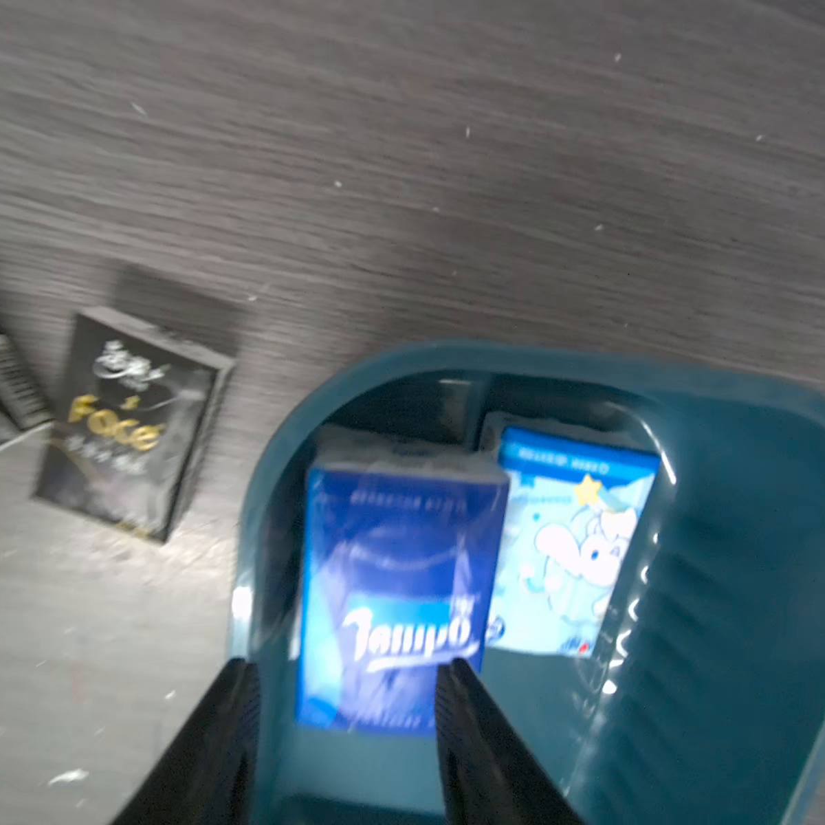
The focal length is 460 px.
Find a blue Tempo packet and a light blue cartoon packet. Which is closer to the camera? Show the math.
Blue Tempo packet: pixel (399, 571), depth ≈ 11.9 cm
Light blue cartoon packet: pixel (570, 544), depth ≈ 14.9 cm
Compare the depths: 11.9 < 14.9
Answer: blue Tempo packet
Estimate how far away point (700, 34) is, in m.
0.14
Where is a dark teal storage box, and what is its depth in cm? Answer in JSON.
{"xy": [791, 571], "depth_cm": 13.4}
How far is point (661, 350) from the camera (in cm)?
16.7
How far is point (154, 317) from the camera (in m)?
0.17
